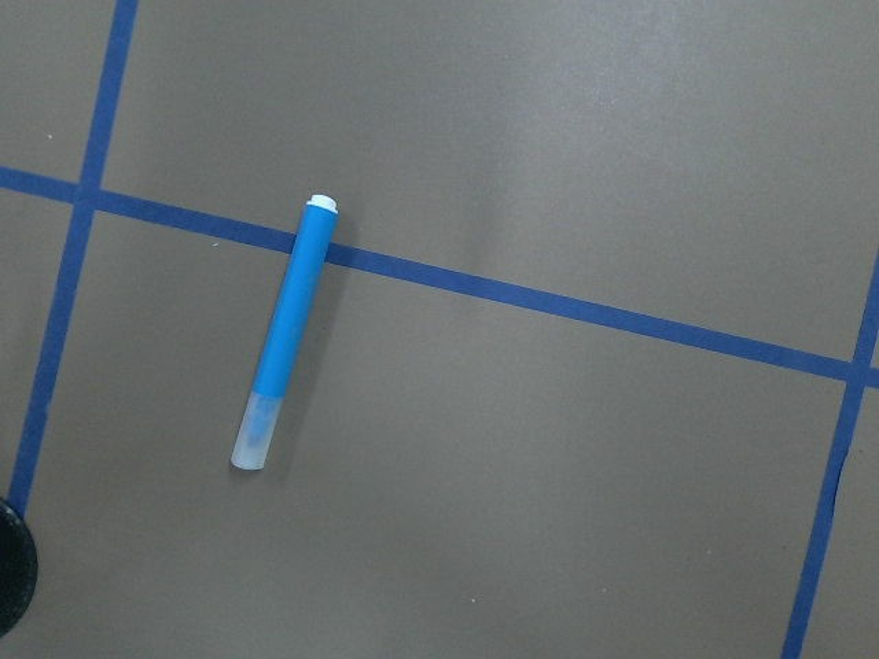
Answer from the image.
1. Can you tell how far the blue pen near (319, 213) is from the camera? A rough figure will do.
Depth: 30 centimetres.
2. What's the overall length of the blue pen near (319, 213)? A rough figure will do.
13 centimetres.
